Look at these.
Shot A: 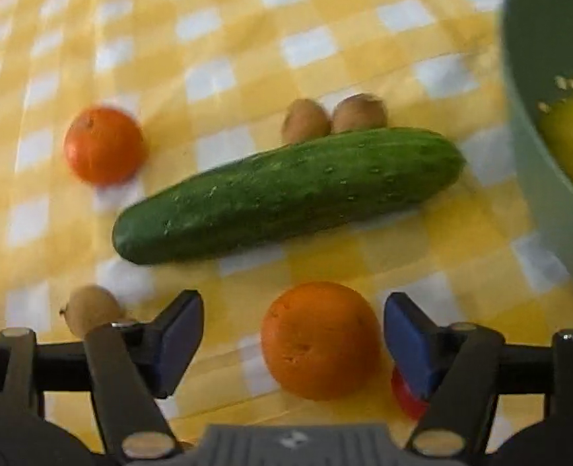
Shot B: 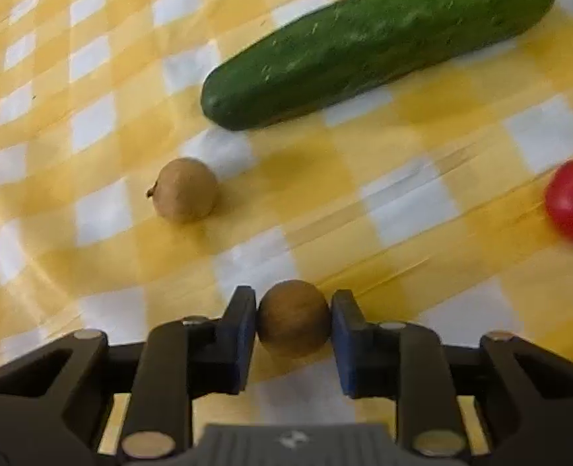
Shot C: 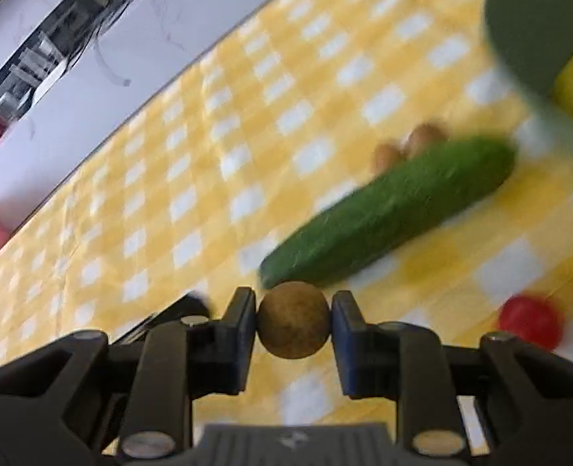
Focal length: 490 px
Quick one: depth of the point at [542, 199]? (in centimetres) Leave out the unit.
22.5
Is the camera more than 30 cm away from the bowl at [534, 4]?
No
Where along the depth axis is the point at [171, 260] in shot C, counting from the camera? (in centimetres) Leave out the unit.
39.3
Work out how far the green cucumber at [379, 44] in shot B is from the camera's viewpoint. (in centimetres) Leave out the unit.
17.3
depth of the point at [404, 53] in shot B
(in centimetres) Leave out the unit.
17.6
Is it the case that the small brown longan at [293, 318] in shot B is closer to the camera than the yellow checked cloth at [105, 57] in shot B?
Yes
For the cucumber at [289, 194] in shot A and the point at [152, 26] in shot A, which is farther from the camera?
point at [152, 26] in shot A
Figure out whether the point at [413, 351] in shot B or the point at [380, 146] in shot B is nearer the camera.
point at [413, 351] in shot B
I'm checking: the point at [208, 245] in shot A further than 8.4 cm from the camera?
Yes
